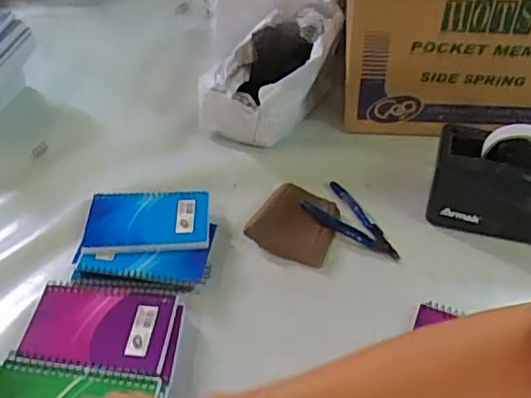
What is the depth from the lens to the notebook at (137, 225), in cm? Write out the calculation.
Opposite edges: (85, 224), (209, 220)
True size across the line of sight ≈ 13.4 cm
Size in the image = sqrt((209 - 85)^2 + (224 - 220)^2) = 124 px
Focal length ≈ 600 px
Depth = focal length * true size / size in the image = 600 * 13.4 / 124 = 64.8 cm
